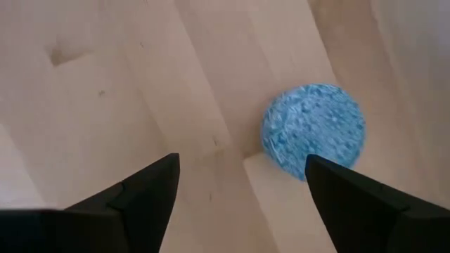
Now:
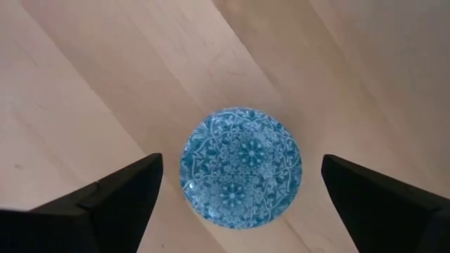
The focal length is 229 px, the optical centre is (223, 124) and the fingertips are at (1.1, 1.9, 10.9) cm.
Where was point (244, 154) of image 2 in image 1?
[329, 118]
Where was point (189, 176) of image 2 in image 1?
[282, 126]
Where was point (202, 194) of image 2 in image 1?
[288, 143]
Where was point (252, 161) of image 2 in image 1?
[333, 125]
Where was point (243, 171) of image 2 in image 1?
[325, 132]
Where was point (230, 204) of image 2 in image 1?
[308, 157]
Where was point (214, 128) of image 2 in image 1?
[311, 92]
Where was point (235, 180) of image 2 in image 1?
[318, 138]
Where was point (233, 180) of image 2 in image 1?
[316, 138]
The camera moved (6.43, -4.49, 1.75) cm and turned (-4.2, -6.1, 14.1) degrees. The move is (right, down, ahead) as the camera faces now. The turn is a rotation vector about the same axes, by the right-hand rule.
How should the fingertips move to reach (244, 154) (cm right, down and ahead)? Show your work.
Match in image 1: (329, 118)
Lens distortion: small
Corrected for the turn = (329, 118) rotated by (4.2, 6.1, -14.1) degrees = (354, 70)
Disparity in x = 354 - 244 = 110 px
Pixels from centre = 354 - 223 = 131 px
Depth = (focal length * move right - pixels from centre * move ahead) / disparity = (229 * 6.43 - 131 * 1.75) / 110 = (1472.47 - 229.25) / 110 = 1243.22 / 110 = 11.3 cm
Right of the camera = (x - centre x) * depth / focal length = (244 - 223) * 11.3 / 229 = 1.0 cm
Down from the camera = (y - centre y) * depth / focal length = (154 - 124) * 11.3 / 229 = 1.5 cm
From the fingertips = (right, down, depth) - fingertips = (1.0, 1.5, 11.3) - (1.1, 1.9, 10.9) = (-0.1, -0.4, 0.4) cm
Is that point where the fingertips would close? maybe
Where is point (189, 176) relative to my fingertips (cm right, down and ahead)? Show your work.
Match in image 1: (282, 126)
Lens distortion: small
Corrected for the turn = (282, 126) rotated by (4.2, 6.1, -14.1) degrees = (305, 91)
Disparity in x = 305 - 189 = 116 px
Pixels from centre = 305 - 223 = 82 px
Depth = (focal length * move right - pixels from centre * move ahead) / disparity = (229 * 6.43 - 82 * 1.75) / 116 = (1472.47 - 143.5) / 116 = 1328.97 / 116 = 11.5 cm
Right of the camera = (x - centre x) * depth / focal length = (189 - 223) * 11.5 / 229 = -1.7 cm
Down from the camera = (y - centre y) * depth / focal length = (176 - 124) * 11.5 / 229 = 2.6 cm
From the fingertips = (right, down, depth) - fingertips = (-1.7, 2.6, 11.5) - (1.1, 1.9, 10.9) = (-2.8, 0.7, 0.6) cm
Is that point where the fingertips would close? maybe
